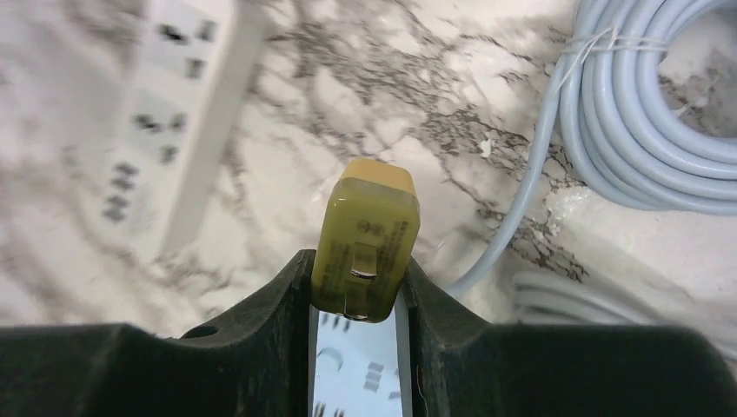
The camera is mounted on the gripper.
* **breadth of the plug at pixel [372, 213]:** 0.027 m
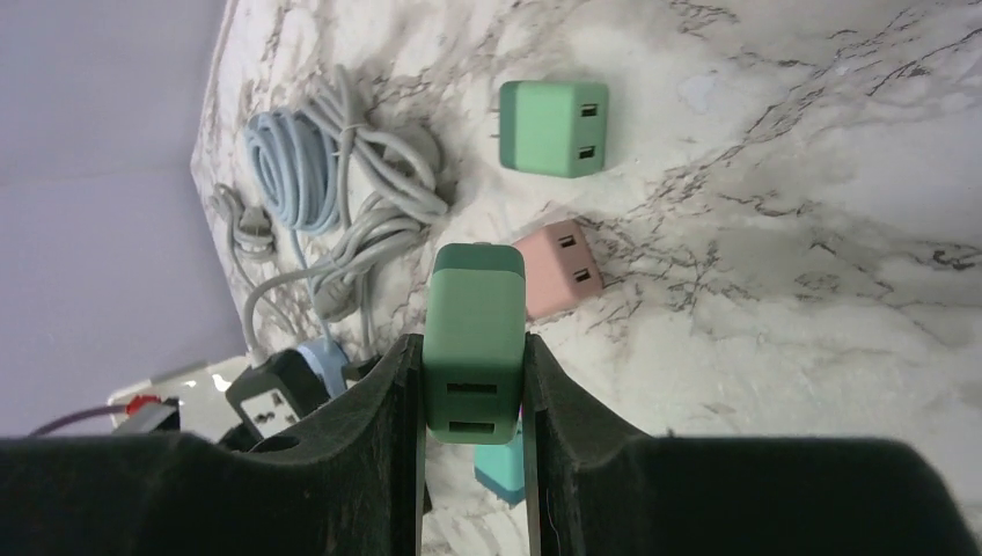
* **breadth of the green plug at pixel [475, 304]:** 0.025 m
